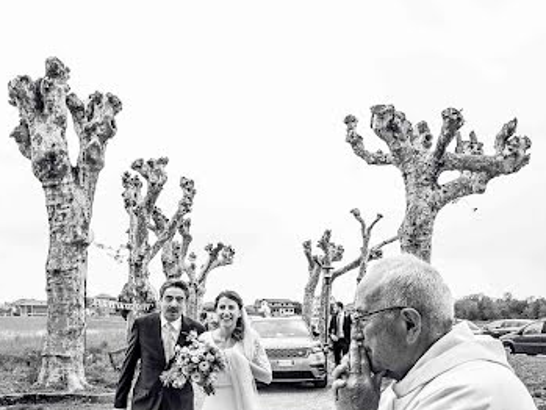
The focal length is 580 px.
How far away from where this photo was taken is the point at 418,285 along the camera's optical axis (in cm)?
176

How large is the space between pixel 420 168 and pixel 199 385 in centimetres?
1083

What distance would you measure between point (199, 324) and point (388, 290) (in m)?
3.75

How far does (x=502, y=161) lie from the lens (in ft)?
45.2

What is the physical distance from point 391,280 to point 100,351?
19.2 meters

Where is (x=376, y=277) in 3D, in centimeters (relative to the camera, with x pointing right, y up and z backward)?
(32, -24, -179)

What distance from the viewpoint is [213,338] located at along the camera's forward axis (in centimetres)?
459

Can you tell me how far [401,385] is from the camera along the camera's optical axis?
1.70 m

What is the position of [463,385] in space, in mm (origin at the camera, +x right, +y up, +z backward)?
(498, -479, -1461)

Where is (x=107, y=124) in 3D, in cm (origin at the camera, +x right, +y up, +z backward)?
(-405, 182, -1447)

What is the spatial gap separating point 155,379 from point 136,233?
50.3 feet

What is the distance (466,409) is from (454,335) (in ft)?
1.09

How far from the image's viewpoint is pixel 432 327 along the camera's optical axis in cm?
174

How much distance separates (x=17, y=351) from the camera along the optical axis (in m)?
18.5

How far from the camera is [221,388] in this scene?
14.2 ft

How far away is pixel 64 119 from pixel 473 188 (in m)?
9.41

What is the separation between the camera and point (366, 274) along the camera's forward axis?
5.94ft

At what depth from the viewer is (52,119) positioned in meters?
12.8
